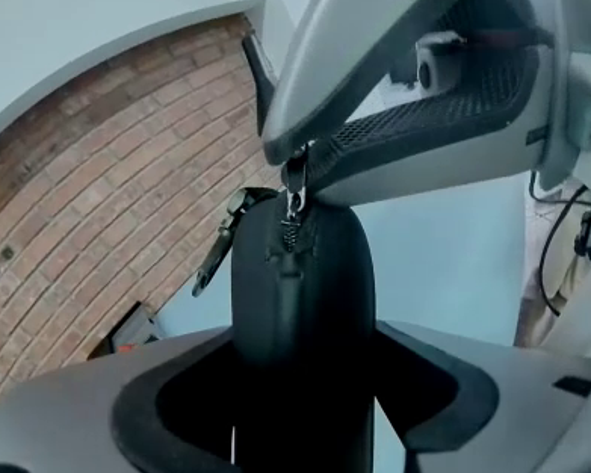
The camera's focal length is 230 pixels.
Operator: How far away does the case near (301,386) sit from the point where this was shot? I need it in centimeters. Answer in JSON.
Robot: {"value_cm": 7.0}
Operator: Which is further off, the point at (159,142) or the point at (221,197)? Answer in JSON.
Robot: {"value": "point at (221,197)"}
Operator: The point at (189,278) — depth? I need it in centimeters. Answer in JSON.
Robot: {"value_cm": 76.5}
Operator: Looking at this photo, what's the depth of the point at (185,201)? I need it in centimeters. Answer in JSON.
Robot: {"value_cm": 71.5}
Operator: Estimate the camera's range to the point at (171,278). I need it in centimeters. Answer in JSON.
Robot: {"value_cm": 72.4}
Operator: Work out how far the point at (142,295) is from the camera's viewpoint. I need it in centimeters. Answer in JSON.
Robot: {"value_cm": 66.5}
